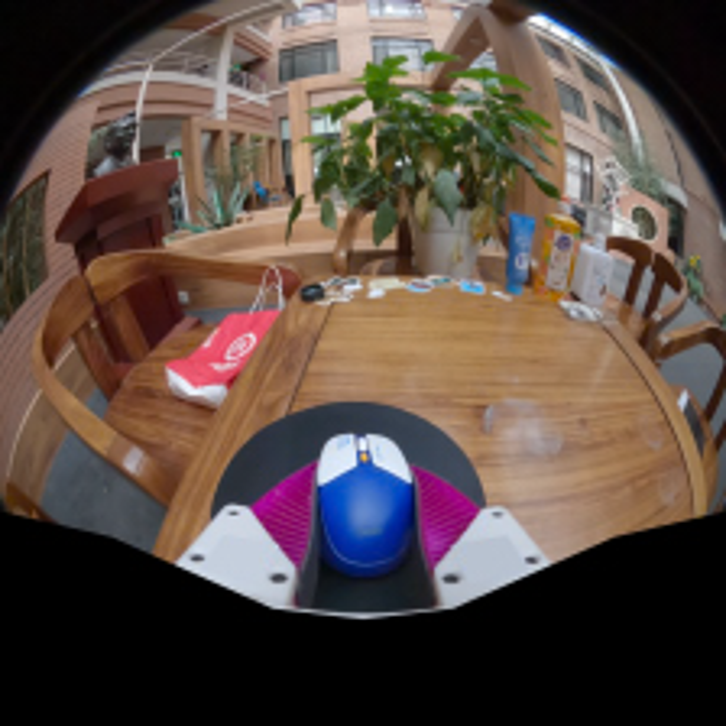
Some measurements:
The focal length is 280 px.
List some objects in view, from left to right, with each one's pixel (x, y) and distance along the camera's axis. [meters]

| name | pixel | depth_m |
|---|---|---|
| red and white bag | [202, 377] | 0.493 |
| green potted plant | [228, 186] | 4.489 |
| black round mouse pad | [290, 445] | 0.239 |
| small black object | [312, 293] | 0.465 |
| blue and white computer mouse | [364, 484] | 0.117 |
| small sticker | [471, 286] | 0.510 |
| blue tube | [520, 228] | 0.415 |
| orange and yellow bottle | [562, 234] | 0.388 |
| white box | [594, 267] | 0.407 |

